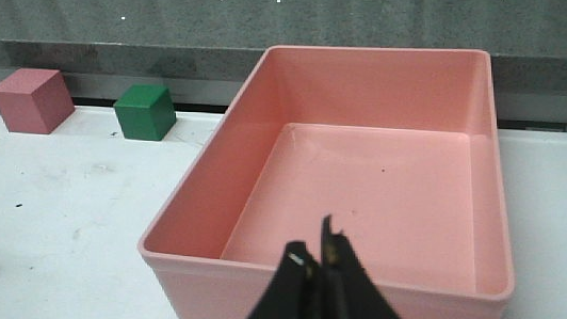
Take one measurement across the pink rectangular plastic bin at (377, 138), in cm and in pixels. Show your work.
True span ≈ 23.5 cm
Edge pixels: (187, 174), (506, 219)
Span in the image = √((506 − 187)² + (219 − 174)²) = 322 px
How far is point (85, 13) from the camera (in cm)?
74.6
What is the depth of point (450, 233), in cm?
47.1
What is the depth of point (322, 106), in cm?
61.4
